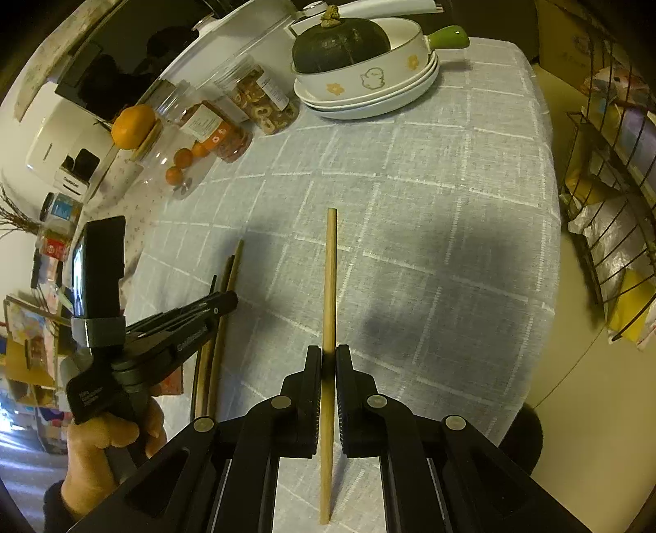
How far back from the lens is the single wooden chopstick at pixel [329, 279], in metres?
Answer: 0.135 metres
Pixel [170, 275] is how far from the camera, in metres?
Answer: 0.324 metres
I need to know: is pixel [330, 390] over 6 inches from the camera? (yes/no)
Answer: no
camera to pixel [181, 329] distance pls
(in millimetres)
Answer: 124 millimetres
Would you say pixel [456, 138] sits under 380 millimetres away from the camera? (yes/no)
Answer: yes
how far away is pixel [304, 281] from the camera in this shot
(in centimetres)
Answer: 21.1 centimetres
